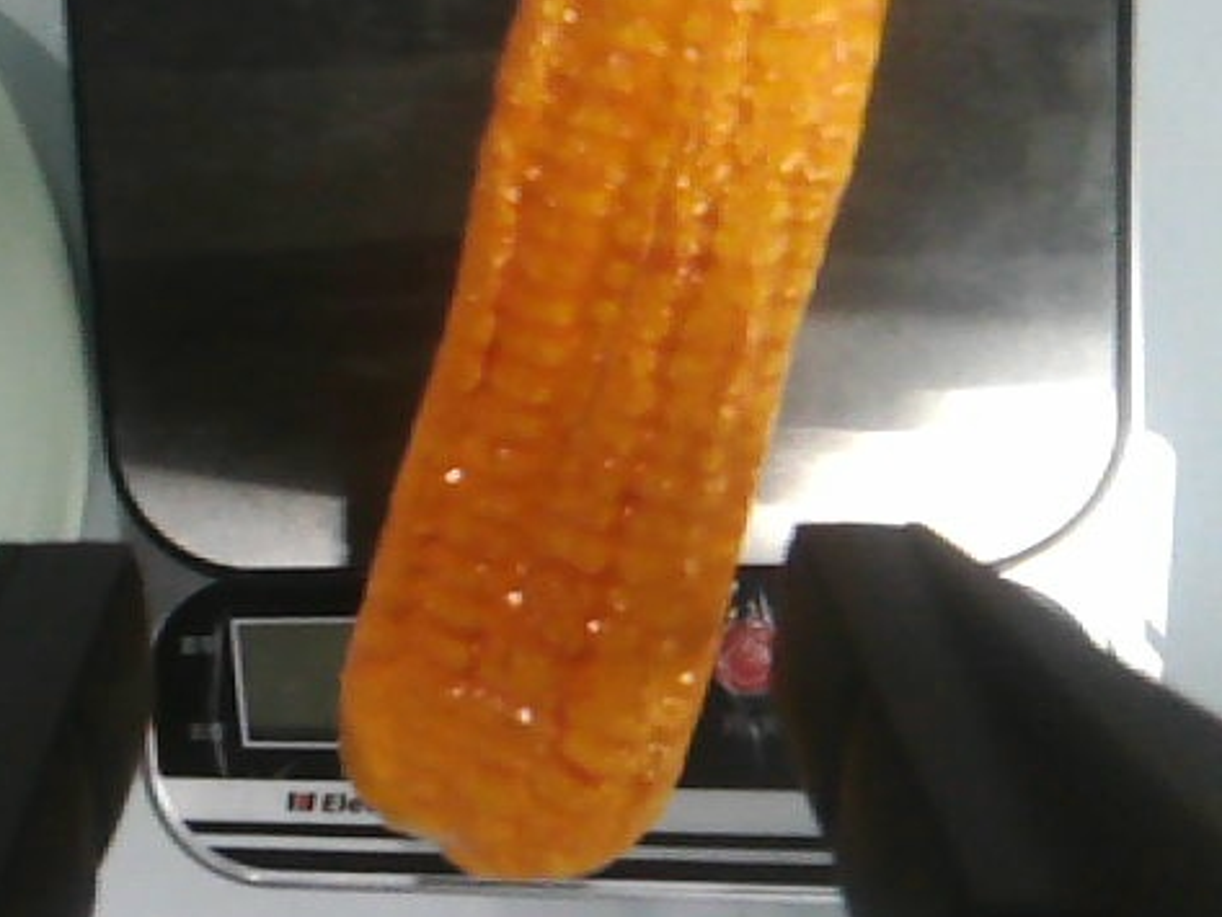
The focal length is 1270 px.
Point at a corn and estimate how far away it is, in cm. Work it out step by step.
Pixel: (688, 63)
Edges: (467, 238), (797, 323)
Apparent size = √((797 - 467)² + (323 - 238)²) = 341 px
True size ≈ 3.6 cm
Depth = focal length · true size / apparent size = 1270 · 3.6 / 341 = 13.4 cm
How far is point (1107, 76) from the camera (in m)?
0.155
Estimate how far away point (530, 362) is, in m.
0.133
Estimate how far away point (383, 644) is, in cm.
14.1
